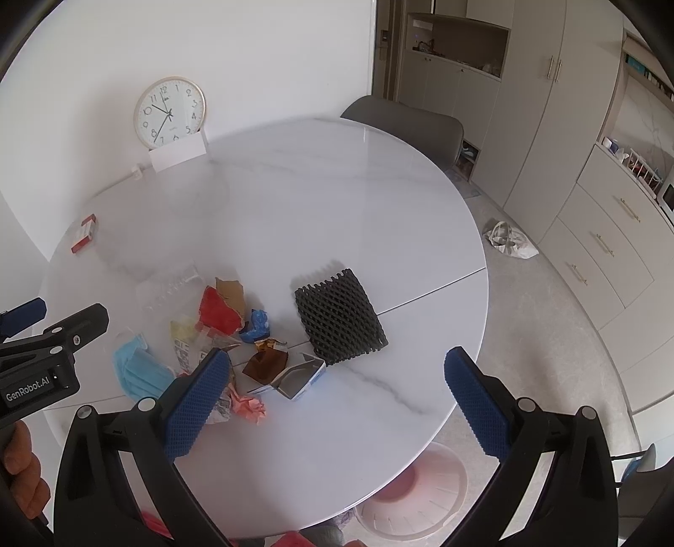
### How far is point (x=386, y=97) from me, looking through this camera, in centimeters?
Roughly 227.8 cm.

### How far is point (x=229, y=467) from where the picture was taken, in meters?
That's 0.246 m.

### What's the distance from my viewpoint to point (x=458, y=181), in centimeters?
The camera is 187.2 cm from point (x=458, y=181).

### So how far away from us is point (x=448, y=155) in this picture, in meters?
0.701 m from the camera.

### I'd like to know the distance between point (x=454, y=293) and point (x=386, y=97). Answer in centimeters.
Approximately 274.4 cm.

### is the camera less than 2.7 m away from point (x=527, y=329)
yes

